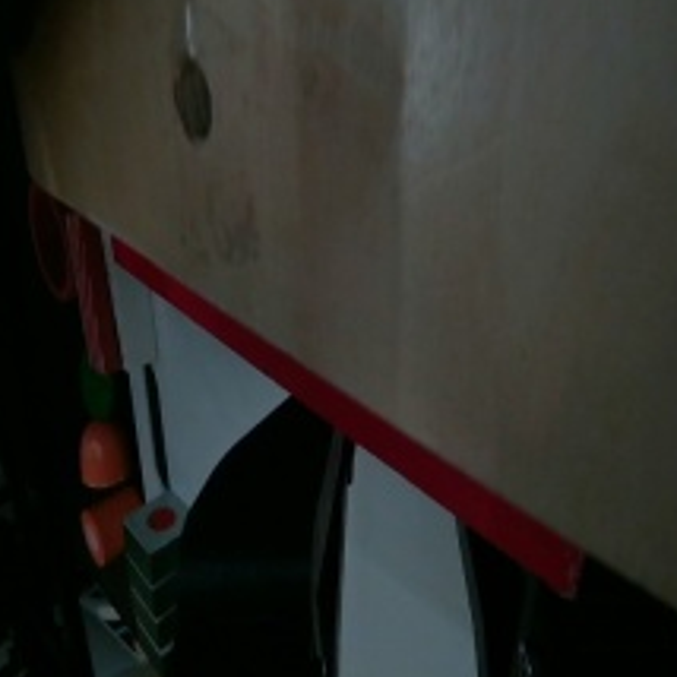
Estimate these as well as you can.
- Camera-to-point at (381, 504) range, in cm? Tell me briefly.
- Estimated at 24.6 centimeters.
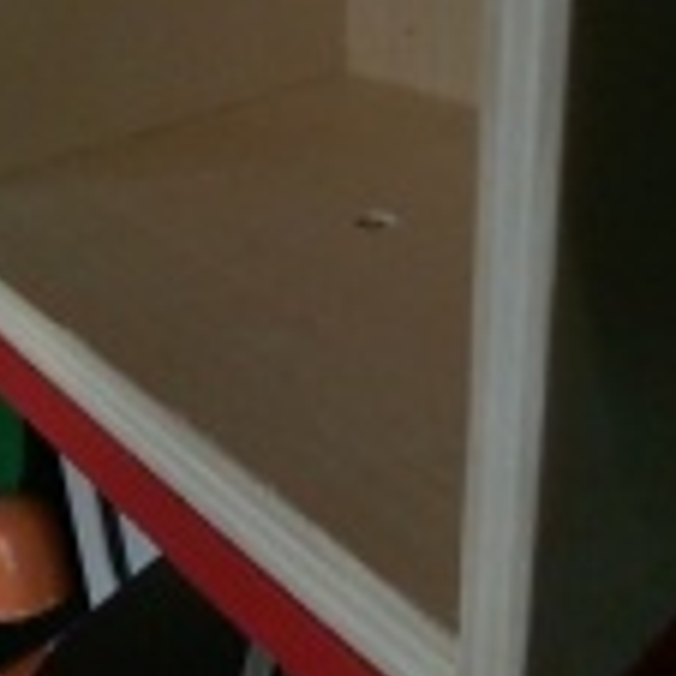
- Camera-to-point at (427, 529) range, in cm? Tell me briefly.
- Estimated at 7.5 centimeters.
